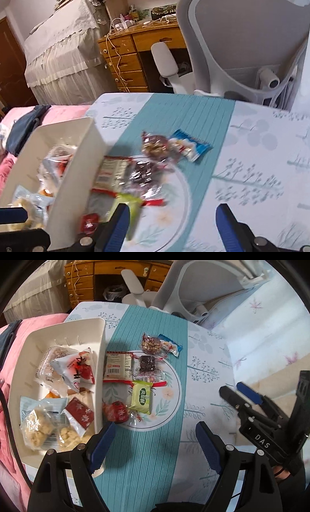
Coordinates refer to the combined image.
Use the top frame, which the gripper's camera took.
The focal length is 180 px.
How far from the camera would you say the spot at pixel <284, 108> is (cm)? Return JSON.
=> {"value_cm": 54.4}
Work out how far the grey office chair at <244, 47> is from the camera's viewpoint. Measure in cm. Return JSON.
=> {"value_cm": 41.4}
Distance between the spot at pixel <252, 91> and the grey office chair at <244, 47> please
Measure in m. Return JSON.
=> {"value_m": 0.137}
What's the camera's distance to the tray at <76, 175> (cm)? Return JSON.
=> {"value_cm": 28.2}
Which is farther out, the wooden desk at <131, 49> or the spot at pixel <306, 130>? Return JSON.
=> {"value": "wooden desk at <131, 49>"}
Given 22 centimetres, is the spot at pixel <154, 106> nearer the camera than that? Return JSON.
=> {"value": false}
